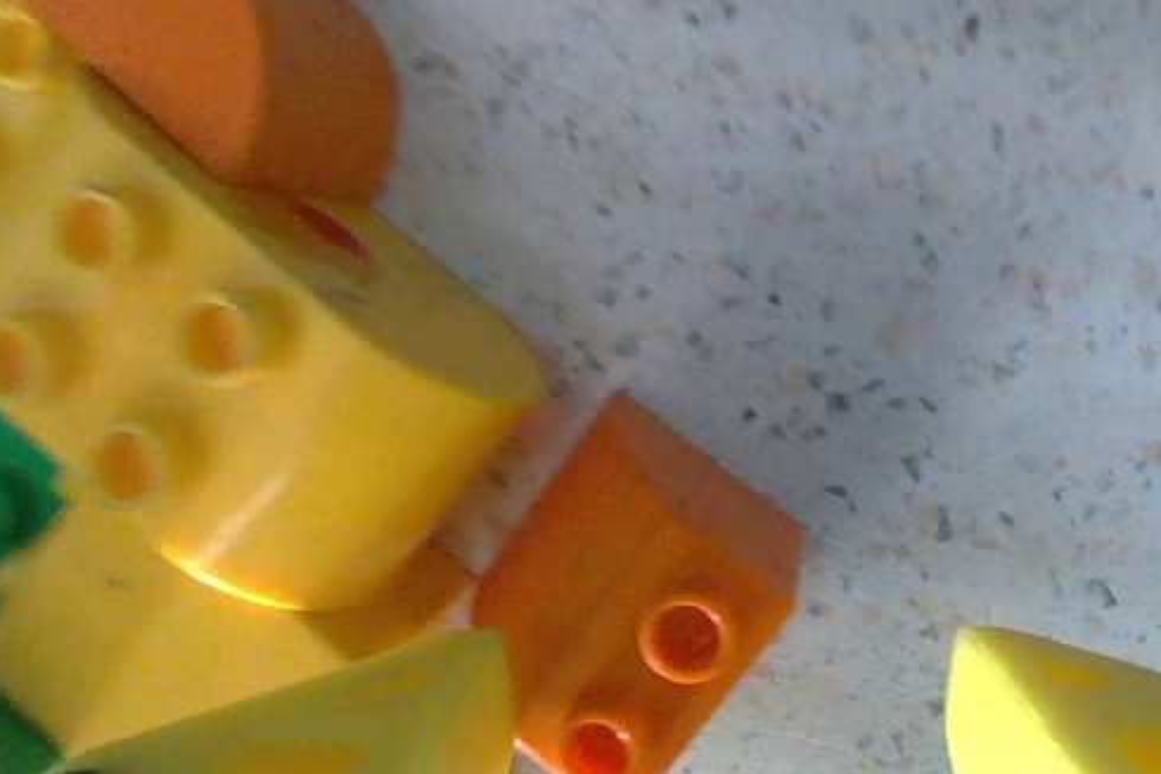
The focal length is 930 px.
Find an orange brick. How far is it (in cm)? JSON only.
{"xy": [640, 588], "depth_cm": 9.6}
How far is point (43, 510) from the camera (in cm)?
11.4
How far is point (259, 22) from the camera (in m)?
0.10
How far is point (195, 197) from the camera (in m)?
0.09
